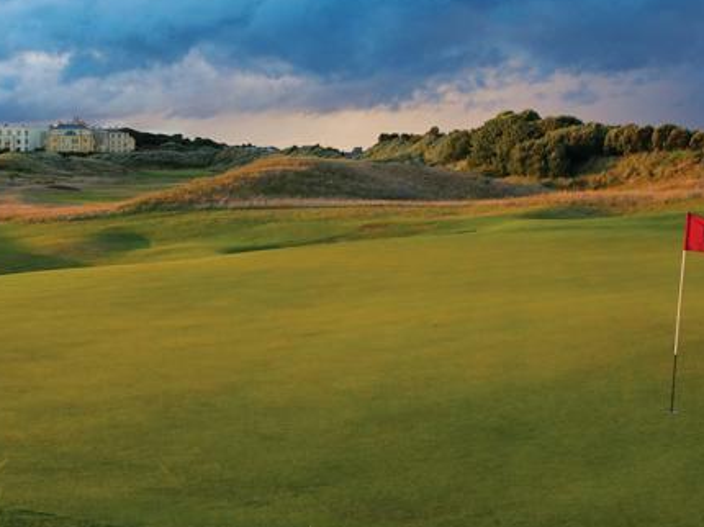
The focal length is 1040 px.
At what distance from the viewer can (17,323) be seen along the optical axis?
14174 mm

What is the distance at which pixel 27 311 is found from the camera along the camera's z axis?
15354 millimetres

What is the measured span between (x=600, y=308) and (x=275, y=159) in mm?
45121

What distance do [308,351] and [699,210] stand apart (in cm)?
2309

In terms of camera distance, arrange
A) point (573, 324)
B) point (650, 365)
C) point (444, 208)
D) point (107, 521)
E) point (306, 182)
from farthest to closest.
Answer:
1. point (306, 182)
2. point (444, 208)
3. point (573, 324)
4. point (650, 365)
5. point (107, 521)

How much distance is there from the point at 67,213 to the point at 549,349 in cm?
3326

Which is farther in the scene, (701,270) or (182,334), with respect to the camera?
(701,270)

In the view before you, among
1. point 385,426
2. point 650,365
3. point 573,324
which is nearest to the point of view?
point 385,426

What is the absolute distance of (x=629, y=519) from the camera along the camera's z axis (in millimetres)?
6850

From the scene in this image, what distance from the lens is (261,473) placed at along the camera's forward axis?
7434 millimetres

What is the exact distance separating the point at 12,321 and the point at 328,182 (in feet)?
124

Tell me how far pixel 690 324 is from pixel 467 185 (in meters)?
48.2

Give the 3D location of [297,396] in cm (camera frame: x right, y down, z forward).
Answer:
(-50, 120, 947)

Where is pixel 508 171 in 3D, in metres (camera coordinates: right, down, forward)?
(11.26, -6.77, 76.68)

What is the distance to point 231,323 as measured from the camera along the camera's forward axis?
13.7 metres

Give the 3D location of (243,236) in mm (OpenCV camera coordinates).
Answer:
(-3618, -894, 34299)

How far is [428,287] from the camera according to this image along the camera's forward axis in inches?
678

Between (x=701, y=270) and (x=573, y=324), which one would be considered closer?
(x=573, y=324)

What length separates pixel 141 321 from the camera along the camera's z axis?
14011mm

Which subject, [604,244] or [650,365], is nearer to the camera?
[650,365]

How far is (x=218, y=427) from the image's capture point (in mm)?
8459

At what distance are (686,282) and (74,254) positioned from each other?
2080 cm

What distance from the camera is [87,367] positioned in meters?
10.8
